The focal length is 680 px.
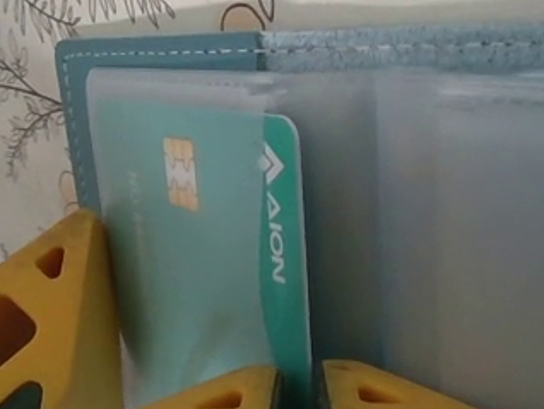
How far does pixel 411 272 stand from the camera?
88mm

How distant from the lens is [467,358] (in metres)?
0.085

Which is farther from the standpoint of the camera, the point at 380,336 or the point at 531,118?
the point at 380,336

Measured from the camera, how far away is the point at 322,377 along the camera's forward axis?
8.7cm

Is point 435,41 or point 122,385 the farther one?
point 122,385

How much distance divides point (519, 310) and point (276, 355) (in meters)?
0.037

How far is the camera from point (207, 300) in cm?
11.1

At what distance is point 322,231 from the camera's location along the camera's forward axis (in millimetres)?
96

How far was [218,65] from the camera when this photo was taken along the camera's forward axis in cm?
10.3

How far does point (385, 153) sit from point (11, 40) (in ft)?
0.323

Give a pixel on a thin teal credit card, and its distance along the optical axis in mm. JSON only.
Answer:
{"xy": [201, 255], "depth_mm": 109}

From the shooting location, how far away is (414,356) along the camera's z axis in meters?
0.091

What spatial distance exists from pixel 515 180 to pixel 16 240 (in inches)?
5.22

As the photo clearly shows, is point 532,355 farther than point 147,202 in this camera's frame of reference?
No

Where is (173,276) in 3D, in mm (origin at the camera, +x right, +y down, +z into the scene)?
(-17, 12, 116)

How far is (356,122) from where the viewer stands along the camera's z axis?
0.290 ft

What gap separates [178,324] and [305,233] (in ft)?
0.109

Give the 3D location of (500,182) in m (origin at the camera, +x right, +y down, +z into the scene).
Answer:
(0.026, -0.003, 0.076)
